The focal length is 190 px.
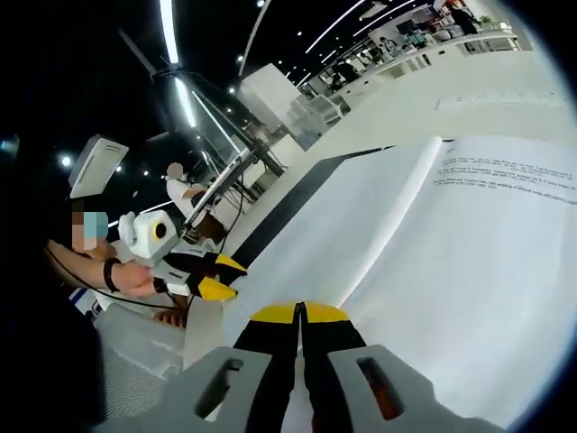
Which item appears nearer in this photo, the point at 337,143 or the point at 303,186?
the point at 303,186

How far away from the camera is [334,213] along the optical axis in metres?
0.203

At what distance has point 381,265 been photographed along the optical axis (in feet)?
0.357

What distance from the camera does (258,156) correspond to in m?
0.607

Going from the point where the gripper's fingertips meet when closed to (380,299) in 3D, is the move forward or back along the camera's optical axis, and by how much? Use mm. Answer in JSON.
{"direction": "back", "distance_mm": 33}

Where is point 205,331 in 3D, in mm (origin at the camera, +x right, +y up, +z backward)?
(-130, -160, -218)

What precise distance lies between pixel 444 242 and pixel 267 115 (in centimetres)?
464.2

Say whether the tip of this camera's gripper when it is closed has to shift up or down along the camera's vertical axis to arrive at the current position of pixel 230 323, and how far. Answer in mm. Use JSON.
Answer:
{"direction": "down", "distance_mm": 55}

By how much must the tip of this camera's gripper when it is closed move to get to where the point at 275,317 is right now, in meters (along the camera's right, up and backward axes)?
(-0.014, 0.012, 0.037)

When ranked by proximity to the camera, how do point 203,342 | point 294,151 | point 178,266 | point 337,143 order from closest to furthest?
1. point 203,342
2. point 178,266
3. point 337,143
4. point 294,151

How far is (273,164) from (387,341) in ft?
2.159

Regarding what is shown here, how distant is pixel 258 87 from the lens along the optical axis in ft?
11.783

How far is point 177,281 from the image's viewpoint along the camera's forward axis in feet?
0.670

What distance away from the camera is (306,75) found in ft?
12.914

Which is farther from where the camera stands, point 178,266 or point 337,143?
point 337,143

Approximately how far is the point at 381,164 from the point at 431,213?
0.117 metres

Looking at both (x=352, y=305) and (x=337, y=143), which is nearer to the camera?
(x=352, y=305)

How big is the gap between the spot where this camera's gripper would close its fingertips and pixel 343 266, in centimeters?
4.3

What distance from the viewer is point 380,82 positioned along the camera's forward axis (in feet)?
5.599

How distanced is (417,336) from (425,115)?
0.303 meters

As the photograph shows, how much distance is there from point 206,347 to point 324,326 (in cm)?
20.1

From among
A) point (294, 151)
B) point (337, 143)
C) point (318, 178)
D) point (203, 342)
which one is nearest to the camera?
point (203, 342)

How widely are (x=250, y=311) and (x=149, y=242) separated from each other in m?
0.162

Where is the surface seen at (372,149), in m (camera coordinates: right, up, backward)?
(0.119, 0.110, -0.262)

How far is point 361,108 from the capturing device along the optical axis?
543 mm

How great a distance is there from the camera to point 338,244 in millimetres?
159

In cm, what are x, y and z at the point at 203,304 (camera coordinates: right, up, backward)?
(-16.7, -15.2, -29.1)
